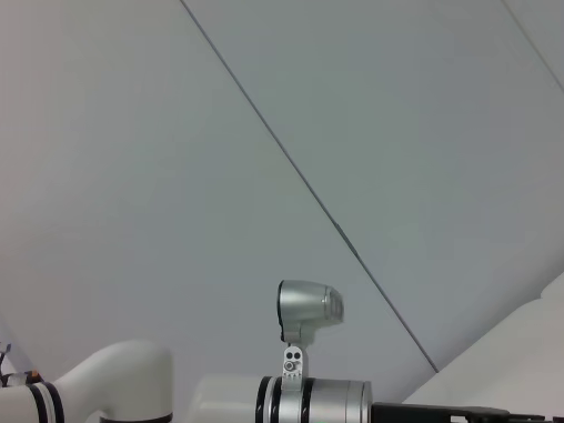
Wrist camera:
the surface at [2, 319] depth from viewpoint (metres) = 0.83
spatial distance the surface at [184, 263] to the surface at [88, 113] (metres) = 0.22
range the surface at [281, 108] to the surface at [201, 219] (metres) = 0.18
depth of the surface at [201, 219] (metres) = 0.86
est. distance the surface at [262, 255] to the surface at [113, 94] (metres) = 0.28
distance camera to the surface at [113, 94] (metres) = 0.85
